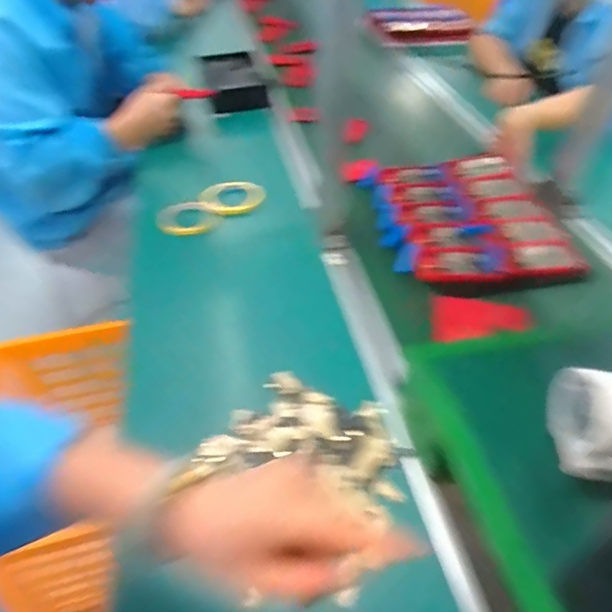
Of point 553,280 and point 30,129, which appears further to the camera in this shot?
point 30,129

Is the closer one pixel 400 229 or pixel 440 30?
pixel 400 229

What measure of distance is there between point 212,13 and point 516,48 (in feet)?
3.22

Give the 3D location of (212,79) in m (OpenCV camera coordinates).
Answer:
(-0.233, -0.566, 1.189)

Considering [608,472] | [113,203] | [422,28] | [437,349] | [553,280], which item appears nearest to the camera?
[608,472]

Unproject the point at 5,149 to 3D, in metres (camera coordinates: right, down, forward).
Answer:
(-0.539, -0.281, 0.866)

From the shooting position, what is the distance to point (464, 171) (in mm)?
878

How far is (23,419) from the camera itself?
370mm

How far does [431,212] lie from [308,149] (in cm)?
45.6

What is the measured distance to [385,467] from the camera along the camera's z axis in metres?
0.51

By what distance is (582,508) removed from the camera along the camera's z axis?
0.39 meters

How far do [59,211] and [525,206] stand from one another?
0.92 m

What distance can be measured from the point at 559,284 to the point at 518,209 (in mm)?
166

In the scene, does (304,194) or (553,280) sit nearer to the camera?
(553,280)

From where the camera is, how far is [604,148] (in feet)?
2.87

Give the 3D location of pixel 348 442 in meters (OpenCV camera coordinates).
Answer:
(0.047, 0.149, 0.534)

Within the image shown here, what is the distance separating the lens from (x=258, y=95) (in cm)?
111.7

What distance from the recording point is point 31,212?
1.03 metres

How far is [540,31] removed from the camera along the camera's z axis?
1.21m

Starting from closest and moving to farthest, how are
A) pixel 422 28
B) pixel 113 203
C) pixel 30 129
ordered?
pixel 30 129, pixel 113 203, pixel 422 28

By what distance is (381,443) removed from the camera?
0.53 metres

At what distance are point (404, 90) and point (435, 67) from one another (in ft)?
0.39

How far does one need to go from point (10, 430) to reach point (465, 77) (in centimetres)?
163.8
